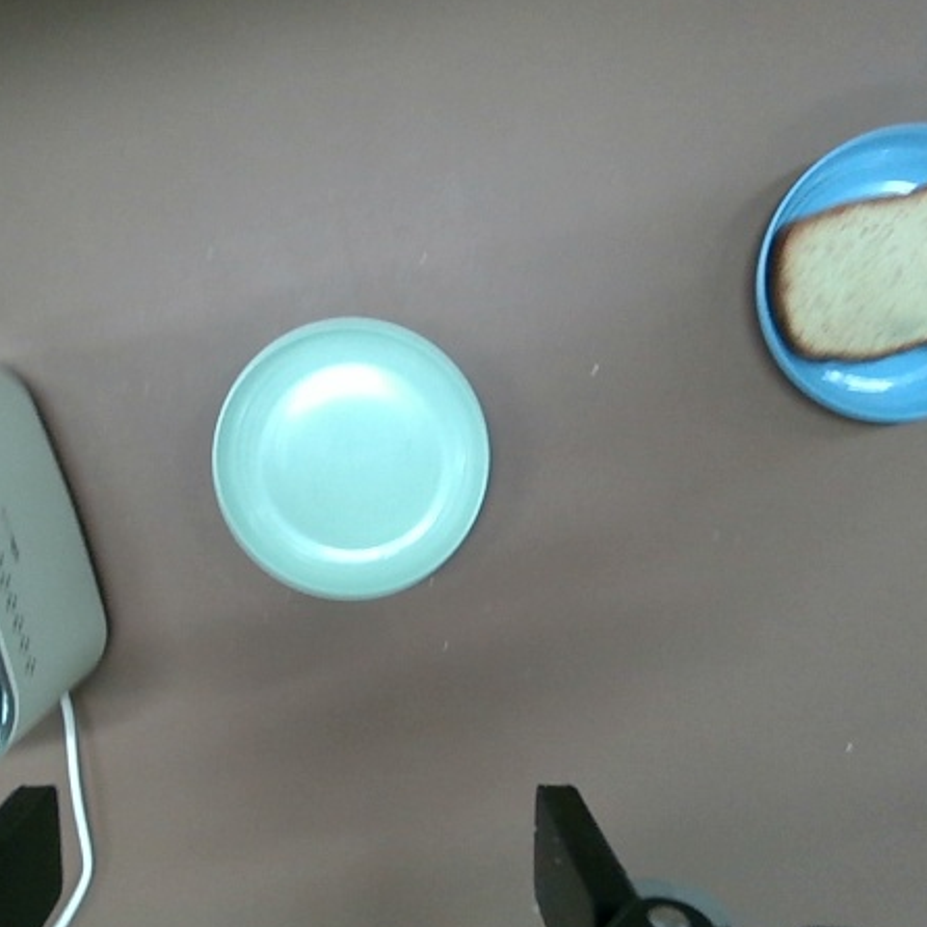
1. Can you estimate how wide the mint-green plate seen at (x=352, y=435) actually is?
198 millimetres
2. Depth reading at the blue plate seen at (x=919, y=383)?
570 millimetres
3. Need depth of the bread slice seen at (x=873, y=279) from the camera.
549 millimetres
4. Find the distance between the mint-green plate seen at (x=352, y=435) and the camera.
593 millimetres
